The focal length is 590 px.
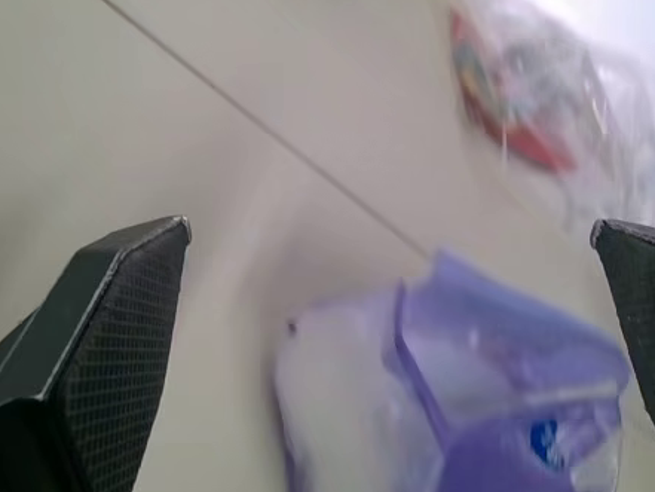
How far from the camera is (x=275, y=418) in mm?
199

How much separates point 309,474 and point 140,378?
0.117 m

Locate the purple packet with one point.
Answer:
[471, 445]

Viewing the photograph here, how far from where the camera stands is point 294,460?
0.623ft

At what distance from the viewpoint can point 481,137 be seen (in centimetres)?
45.0

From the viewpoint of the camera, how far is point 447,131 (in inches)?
16.91

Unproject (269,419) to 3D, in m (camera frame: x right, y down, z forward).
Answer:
(-0.019, 0.057, 0.197)

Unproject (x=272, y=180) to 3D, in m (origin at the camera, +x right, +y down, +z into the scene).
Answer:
(-0.024, -0.029, 0.262)

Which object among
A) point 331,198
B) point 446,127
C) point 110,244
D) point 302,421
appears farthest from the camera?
point 446,127

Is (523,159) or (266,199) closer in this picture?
(266,199)

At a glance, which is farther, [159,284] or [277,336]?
[277,336]

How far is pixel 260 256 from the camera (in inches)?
9.18

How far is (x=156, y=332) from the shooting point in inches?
3.38

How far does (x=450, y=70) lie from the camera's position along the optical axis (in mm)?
461

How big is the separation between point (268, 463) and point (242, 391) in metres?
0.023

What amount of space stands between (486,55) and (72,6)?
336mm

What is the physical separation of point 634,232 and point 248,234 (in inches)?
6.34

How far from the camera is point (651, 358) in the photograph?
0.090 meters
